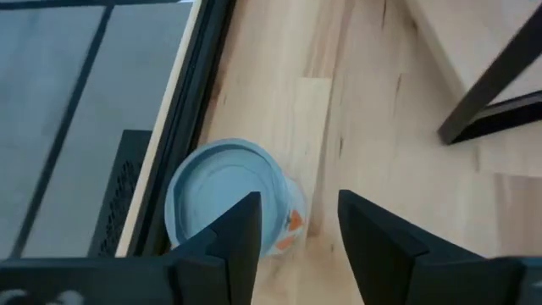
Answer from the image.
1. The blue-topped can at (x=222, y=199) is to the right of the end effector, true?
no
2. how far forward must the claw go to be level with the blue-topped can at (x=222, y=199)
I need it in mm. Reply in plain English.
The fingertips would come level with the blue-topped can at (x=222, y=199) after a forward move of 36 millimeters.
